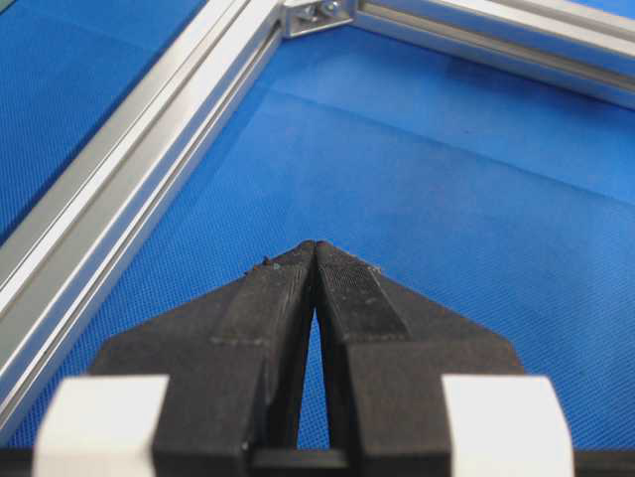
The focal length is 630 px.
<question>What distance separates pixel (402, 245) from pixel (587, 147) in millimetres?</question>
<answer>The distance is about 99 millimetres.</answer>
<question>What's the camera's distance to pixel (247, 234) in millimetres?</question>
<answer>About 235 millimetres.</answer>
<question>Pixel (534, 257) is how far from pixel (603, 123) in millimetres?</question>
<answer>It's about 84 millimetres.</answer>
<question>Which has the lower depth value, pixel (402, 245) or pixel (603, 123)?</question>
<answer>Pixel (402, 245), I think.</answer>
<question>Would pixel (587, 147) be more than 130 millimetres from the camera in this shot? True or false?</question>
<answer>true</answer>
